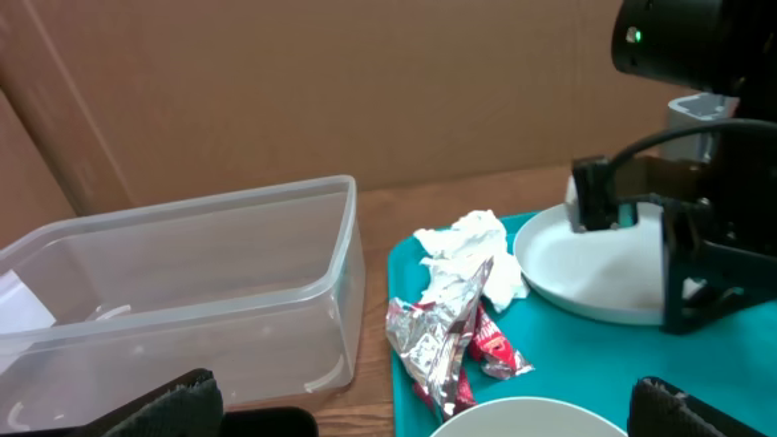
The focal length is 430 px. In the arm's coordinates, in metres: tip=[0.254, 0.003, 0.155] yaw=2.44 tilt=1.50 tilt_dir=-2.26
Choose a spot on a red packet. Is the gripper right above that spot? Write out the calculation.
Red packet: pixel (498, 348)
Where the gripper would land: below the picture
Offset right in the picture ≈ 0.032 m
Offset up in the picture ≈ 0.158 m
Picture right, in the arm's axes = (cos(yaw), sin(yaw)) = (cos(2.44), sin(2.44)) = (-0.764, 0.645)
Picture up, in the arm's axes = (-sin(yaw), cos(yaw)) = (-0.645, -0.764)
Move = offset right × picture right + offset up × picture up = 0.032 × (-0.764, 0.645) + 0.158 × (-0.645, -0.764) = (-0.126, -0.100) m
Goal = tip + move = (0.254, 0.003) + (-0.126, -0.100) = (0.128, -0.097) m
Distance to move = √((-0.126)² + (-0.100)²) = 0.161 m
Lined up (within 0.02 m)? 0.161 ≥ 0.02, so no
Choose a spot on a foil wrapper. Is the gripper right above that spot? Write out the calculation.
Foil wrapper: pixel (432, 338)
Where the gripper would land: below the picture
Offset right in the picture ≈ -0.012 m
Offset up in the picture ≈ 0.149 m
Picture right, in the arm's axes = (cos(yaw), sin(yaw)) = (cos(2.44), sin(2.44)) = (-0.764, 0.645)
Picture up, in the arm's axes = (-sin(yaw), cos(yaw)) = (-0.645, -0.764)
Move = offset right × picture right + offset up × picture up = -0.012 × (-0.764, 0.645) + 0.149 × (-0.645, -0.764) = (-0.087, -0.122) m
Goal = tip + move = (0.254, 0.003) + (-0.087, -0.122) = (0.167, -0.119) m
Distance to move = √((-0.087)² + (-0.122)²) = 0.150 m
Lined up (within 0.02 m)? 0.150 ≥ 0.02, so no
